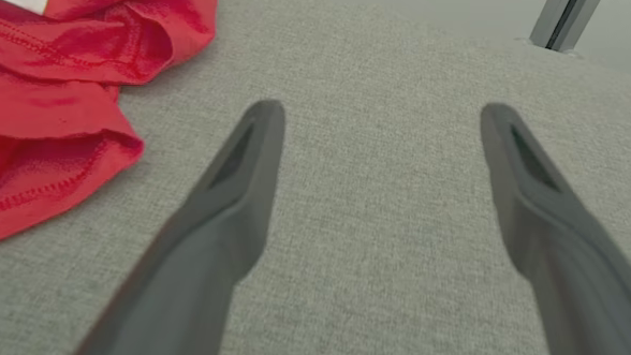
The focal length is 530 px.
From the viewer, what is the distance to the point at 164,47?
276mm

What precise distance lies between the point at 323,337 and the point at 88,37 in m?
0.185

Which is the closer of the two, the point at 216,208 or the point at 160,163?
the point at 216,208

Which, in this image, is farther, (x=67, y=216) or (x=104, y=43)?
(x=104, y=43)

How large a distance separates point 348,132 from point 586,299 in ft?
0.699

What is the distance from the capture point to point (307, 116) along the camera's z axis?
0.277m

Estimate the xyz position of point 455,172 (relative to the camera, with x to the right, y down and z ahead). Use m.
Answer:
(0.071, -0.002, 0.263)

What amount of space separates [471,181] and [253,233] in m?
0.192

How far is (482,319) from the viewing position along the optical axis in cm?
20.8

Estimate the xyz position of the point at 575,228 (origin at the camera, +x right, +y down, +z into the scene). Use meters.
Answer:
(0.036, 0.008, 0.071)

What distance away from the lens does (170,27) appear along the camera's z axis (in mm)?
274

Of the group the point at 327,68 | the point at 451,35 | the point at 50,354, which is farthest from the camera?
the point at 451,35

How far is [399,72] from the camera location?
32.7 centimetres

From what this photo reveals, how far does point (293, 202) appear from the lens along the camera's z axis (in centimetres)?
23.5

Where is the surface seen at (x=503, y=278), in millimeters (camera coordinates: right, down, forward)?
(79, 43, 221)

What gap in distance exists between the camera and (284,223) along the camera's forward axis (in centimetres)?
22.8

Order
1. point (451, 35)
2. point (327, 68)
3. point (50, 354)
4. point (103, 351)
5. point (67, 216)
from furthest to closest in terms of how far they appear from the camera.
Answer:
point (451, 35) > point (327, 68) > point (67, 216) > point (50, 354) > point (103, 351)

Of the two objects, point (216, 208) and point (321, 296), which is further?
point (321, 296)

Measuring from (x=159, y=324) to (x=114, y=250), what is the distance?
0.150 m

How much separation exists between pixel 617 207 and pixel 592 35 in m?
0.524

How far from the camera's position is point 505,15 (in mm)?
676

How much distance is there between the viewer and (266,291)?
20.6 cm

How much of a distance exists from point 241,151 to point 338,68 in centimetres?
23.4
